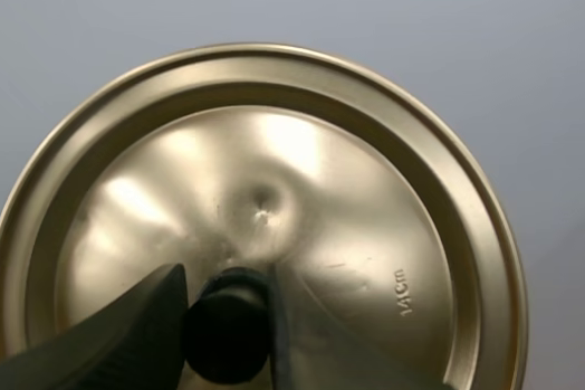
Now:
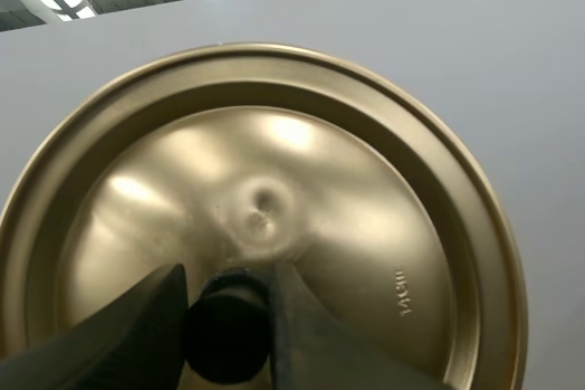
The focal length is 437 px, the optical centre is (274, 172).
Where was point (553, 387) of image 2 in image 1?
[573, 269]
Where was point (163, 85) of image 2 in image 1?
moved
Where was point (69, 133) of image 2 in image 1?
moved
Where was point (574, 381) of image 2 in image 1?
out of view
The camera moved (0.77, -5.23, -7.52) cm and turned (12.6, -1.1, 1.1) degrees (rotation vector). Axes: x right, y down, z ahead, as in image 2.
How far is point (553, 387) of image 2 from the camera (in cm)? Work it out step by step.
Match in image 1: (573, 269)
Lens distortion: small
Corrected for the turn = (573, 269) rotated by (-12.6, 1.1, -1.1) degrees = (612, 372)
Parallax in x = 612 - 553 = 59 px
Pixels from centre = 612 - 274 = 338 px
Depth = (focal length * move right - pixels from centre * move ahead) / parallax = (437 * 0.77 - 338 * (-7.52)) / 59 = (336.49 - (-2541.76)) / 59 = 2878.25 / 59 = 48.8 cm
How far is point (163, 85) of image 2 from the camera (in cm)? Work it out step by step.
Match in image 1: it moved, so can't triangulate
Estimated depth: about 16.0 cm
